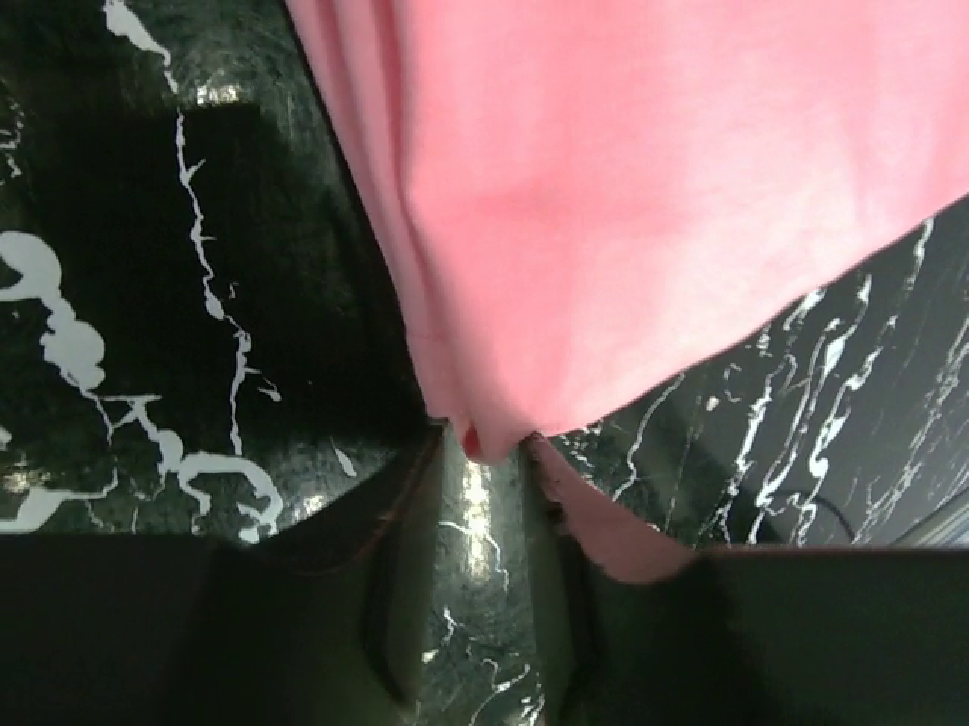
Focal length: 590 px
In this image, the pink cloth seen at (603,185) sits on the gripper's right.
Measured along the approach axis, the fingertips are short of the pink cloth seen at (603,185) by 2.0 centimeters.
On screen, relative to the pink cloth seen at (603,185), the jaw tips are lower.
